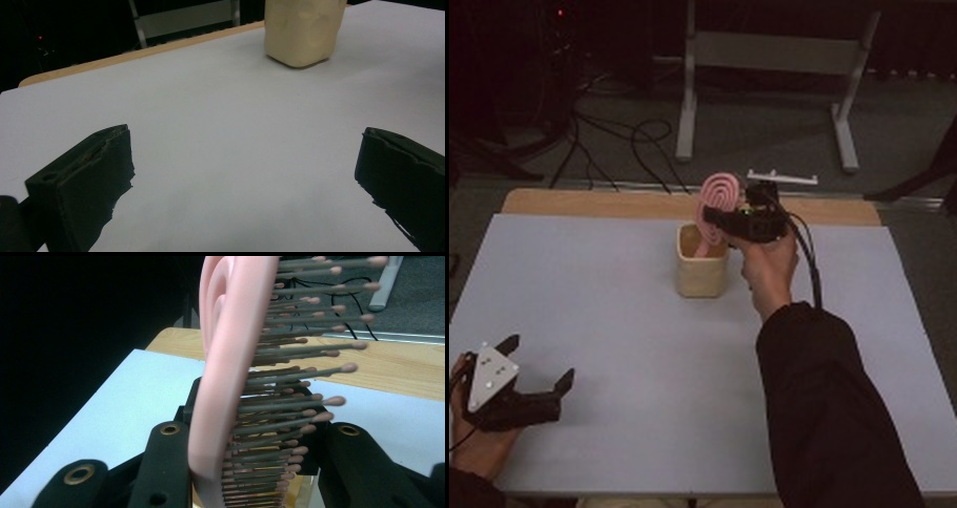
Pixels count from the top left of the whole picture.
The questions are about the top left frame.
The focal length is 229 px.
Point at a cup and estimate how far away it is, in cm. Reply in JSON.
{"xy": [301, 31], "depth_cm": 28.3}
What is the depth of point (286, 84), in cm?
29.2
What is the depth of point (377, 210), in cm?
15.7
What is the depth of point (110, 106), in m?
0.279
